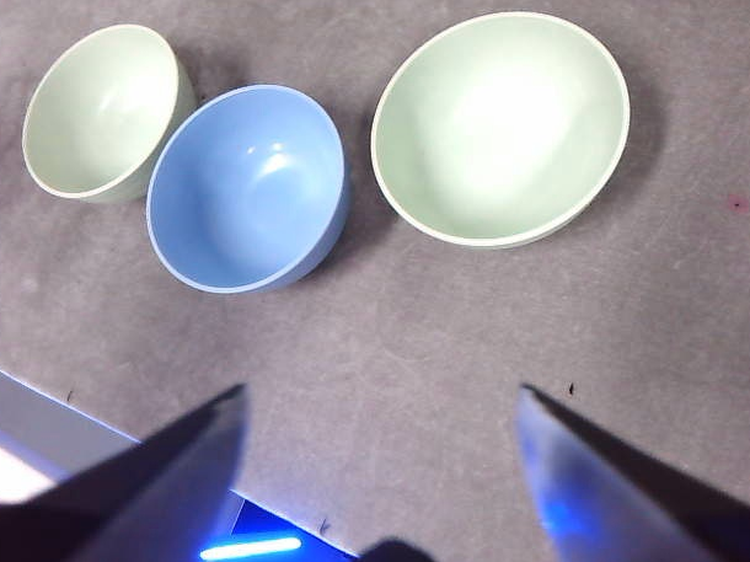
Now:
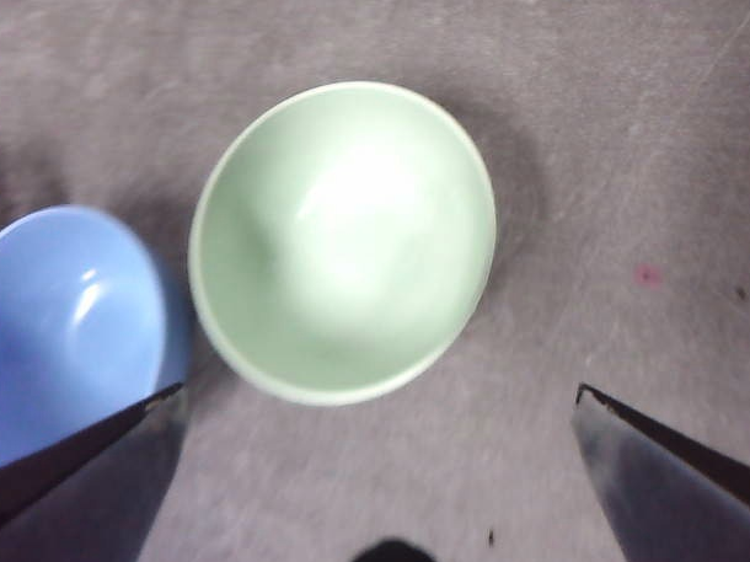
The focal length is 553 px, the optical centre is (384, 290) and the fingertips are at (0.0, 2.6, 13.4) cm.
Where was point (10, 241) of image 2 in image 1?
[222, 107]
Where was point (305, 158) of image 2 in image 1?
[462, 75]
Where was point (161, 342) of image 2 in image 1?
[337, 201]
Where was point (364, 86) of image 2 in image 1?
[524, 15]
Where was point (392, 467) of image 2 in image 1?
[496, 328]
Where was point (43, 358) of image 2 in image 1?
[224, 208]
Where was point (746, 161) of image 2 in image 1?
out of view
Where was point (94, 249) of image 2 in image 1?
[287, 122]
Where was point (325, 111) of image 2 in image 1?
[487, 36]
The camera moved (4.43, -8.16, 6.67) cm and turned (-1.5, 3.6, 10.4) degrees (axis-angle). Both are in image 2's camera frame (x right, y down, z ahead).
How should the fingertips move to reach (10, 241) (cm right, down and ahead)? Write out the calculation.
In image 1: (222, 107)
Lens distortion: small
Without the rotation = (222, 107) rotated by (1.5, -3.6, -10.4) degrees = (149, 123)
Disparity in x = 149 − 10 = 139 px
Pixels from centre = 149 − 384 = -235 px
Depth = (focal length × move right − pixels from centre × move ahead) / disparity = (553 × 4.43 − (-235) × 6.67) / 139 = (2449.79 − (-1567.45)) / 139 = 4017.24 / 139 = 28.9 cm
Right of the camera ≈ -19.4 cm
Down from the camera ≈ -2.6 cm
Offset = (right, down, depth) − fingertips = (-19.4, -2.6, 28.9) − (0.0, 2.6, 13.4) = (-19.4, -5.2, 15.5) cm
Would the fingertips close on that exact spot? no
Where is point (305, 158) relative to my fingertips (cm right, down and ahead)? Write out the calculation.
In image 1: (462, 75)
Lens distortion: small
Without the rotation = (462, 75) rotated by (1.5, -3.6, -10.4) degrees = (386, 52)
Disparity in y = 52 − 158 = -106 px
Pixels from centre = 52 − 290 = -238 px
Depth = (focal length × move down − pixels from centre × move ahead) / disparity = (553 × (-8.16) − (-238) × 6.67) / (-106) = (-4512.48 − (-1587.46)) / (-106) = -2925.02 / (-106) = 27.6 cm
Right of the camera = (x − centre x) × depth / focal length = (305 − 384) × 27.6 / 553 = -3.9 cm
Down from the camera = (y − centre y) × depth / focal length = (158 − 290) × 27.6 / 553 = -6.6 cm
Offset = (right, down, depth) − fingertips = (-3.9, -6.6, 27.6) − (0.0, 2.6, 13.4) = (-3.9, -9.2, 14.2) cm
Would the fingertips close on that exact spot? no
